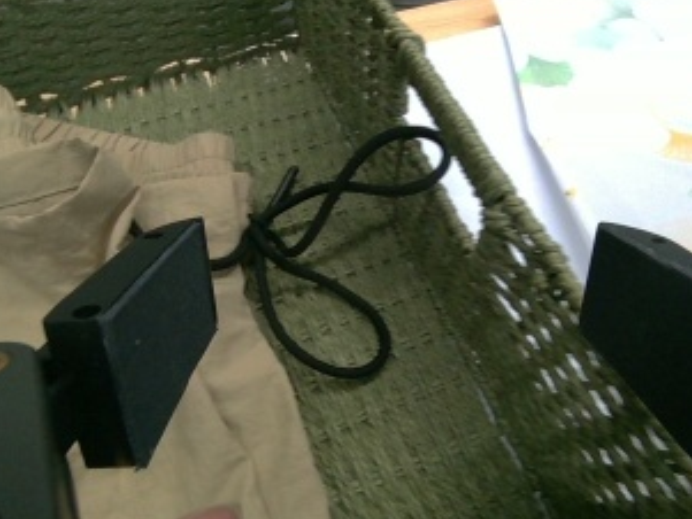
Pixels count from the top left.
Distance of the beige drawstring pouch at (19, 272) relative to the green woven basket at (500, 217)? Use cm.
around 20.5 cm

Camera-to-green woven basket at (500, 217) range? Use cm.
around 16.9 cm

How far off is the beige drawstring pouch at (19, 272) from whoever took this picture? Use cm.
around 22.4 cm

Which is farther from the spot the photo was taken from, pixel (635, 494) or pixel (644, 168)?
pixel (644, 168)

